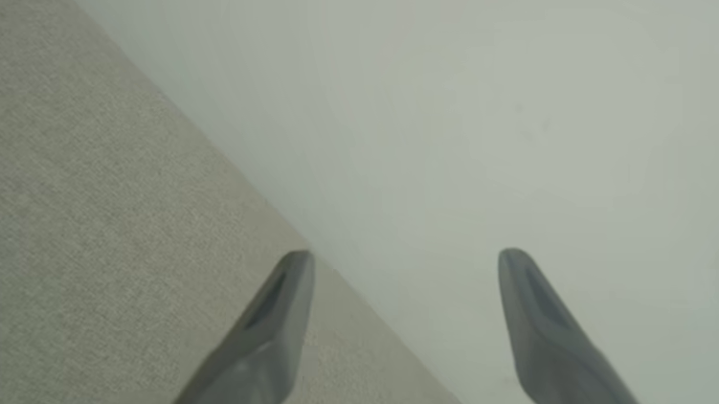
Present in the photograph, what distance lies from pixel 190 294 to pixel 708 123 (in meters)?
0.690

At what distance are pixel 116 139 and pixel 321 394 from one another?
22.0 cm

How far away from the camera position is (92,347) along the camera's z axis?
0.223 m

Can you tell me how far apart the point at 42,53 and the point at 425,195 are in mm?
468

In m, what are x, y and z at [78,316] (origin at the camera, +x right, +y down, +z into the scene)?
(-0.128, 0.053, 0.226)

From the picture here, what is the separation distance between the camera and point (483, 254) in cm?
72.3

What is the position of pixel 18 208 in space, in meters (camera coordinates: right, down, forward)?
(-0.157, 0.003, 0.234)

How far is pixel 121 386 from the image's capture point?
223 millimetres

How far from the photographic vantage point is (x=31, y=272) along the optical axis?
221mm

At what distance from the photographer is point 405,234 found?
2.316 ft

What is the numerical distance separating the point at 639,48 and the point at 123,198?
0.591m

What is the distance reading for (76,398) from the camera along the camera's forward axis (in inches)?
8.03

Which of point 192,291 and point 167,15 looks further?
point 167,15

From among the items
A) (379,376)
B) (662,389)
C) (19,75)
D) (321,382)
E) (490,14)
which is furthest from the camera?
(662,389)

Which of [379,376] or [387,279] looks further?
[387,279]

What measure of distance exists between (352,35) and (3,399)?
0.488 metres

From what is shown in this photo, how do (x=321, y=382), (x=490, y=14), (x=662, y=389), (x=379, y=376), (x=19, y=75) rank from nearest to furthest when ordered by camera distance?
(x=19, y=75)
(x=321, y=382)
(x=379, y=376)
(x=490, y=14)
(x=662, y=389)

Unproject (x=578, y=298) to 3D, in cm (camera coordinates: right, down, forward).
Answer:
(37.9, 16.6, 76.5)

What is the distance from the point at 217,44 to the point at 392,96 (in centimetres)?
21.2

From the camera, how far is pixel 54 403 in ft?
0.644

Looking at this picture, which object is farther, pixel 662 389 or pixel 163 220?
pixel 662 389

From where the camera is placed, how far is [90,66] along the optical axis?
1.151ft

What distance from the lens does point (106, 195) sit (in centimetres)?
28.4
